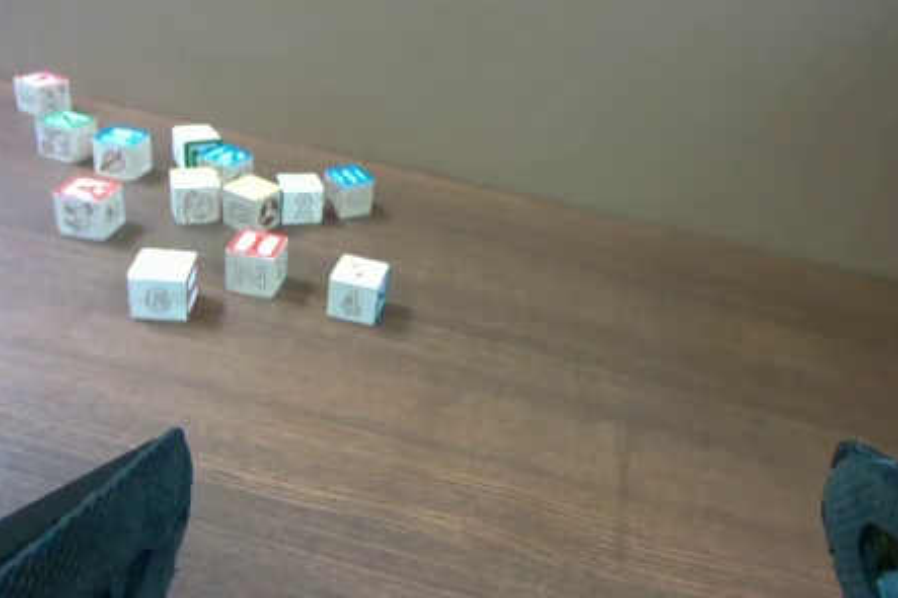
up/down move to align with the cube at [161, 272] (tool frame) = Down by 0.101 m
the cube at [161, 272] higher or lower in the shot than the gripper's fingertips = Higher
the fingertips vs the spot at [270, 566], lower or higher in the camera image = Higher
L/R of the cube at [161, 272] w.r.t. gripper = Left
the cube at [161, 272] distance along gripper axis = 0.249 m
